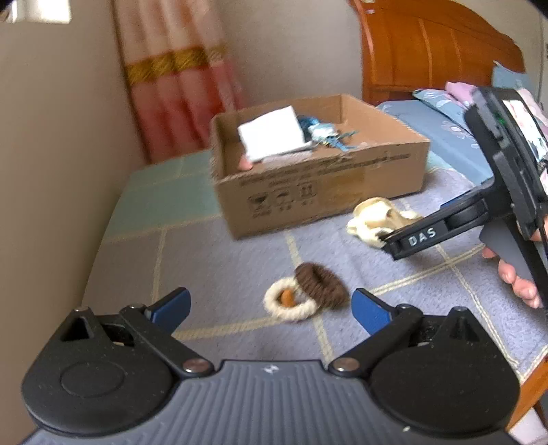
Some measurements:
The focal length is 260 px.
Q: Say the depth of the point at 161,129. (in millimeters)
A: I'd estimate 629 millimeters.
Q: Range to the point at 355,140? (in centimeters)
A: The point at 355,140 sits about 38.9 centimeters away.
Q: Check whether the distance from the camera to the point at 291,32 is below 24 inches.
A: no
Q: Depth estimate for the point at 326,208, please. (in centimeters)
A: About 27.3 centimeters from the camera.
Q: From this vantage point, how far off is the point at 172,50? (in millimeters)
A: Depth: 514 millimeters.
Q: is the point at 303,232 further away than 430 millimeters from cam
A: no
